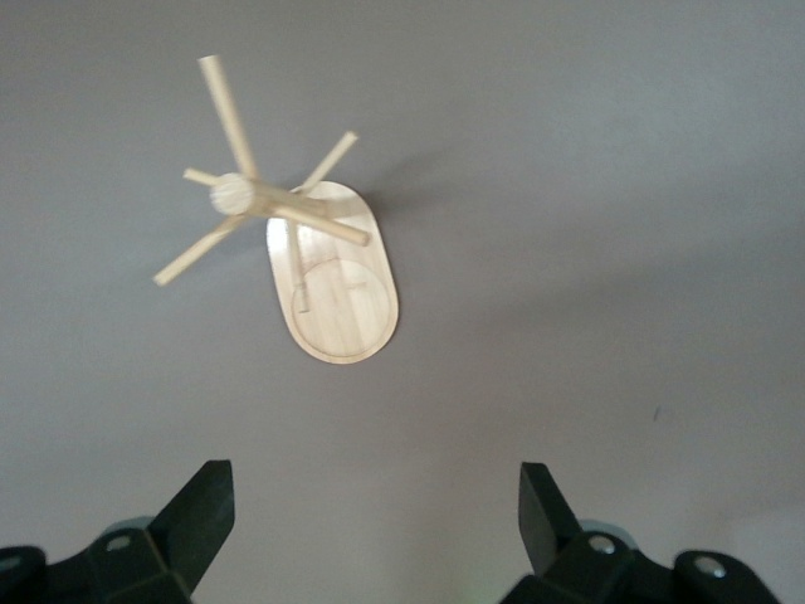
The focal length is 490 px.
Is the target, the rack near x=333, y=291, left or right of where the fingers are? left
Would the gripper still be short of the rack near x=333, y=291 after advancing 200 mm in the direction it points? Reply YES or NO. YES.
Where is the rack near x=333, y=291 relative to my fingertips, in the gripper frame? 78 mm to the left, then 44 mm up, then 428 mm forward.
